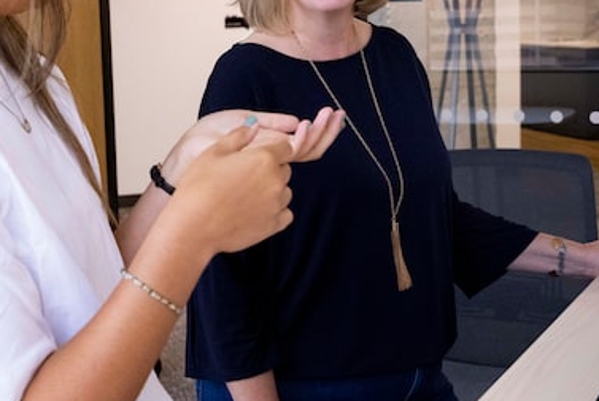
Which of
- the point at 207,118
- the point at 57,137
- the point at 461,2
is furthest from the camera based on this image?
the point at 461,2

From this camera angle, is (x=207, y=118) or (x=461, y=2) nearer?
(x=207, y=118)

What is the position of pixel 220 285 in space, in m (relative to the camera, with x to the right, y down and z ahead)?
(-0.11, 0.11, 1.58)

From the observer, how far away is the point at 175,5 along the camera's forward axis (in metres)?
7.39

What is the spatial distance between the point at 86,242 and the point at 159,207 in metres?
0.25

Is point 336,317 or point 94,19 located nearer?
point 336,317

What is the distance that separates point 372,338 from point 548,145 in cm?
272

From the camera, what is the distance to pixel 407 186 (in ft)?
5.54

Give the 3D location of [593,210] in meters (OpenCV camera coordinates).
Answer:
(0.61, 0.02, 2.52)

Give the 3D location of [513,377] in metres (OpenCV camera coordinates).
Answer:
(0.28, 0.23, 1.57)

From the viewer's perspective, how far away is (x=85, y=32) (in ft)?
13.7

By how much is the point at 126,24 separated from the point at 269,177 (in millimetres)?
6471

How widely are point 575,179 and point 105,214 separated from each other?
63.2 inches

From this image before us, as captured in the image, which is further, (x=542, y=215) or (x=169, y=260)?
(x=542, y=215)

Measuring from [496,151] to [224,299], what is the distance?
120cm

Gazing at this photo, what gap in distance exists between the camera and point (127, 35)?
7.34 metres

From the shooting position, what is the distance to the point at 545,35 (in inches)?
163

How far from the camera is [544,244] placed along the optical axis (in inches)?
76.3

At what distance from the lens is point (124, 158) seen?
7.42 metres

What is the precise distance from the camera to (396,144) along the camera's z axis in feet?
5.58

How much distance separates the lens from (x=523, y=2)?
4.12 metres

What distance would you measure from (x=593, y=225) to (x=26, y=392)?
1813 mm

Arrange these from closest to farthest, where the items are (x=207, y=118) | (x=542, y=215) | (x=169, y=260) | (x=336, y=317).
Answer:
1. (x=169, y=260)
2. (x=207, y=118)
3. (x=336, y=317)
4. (x=542, y=215)
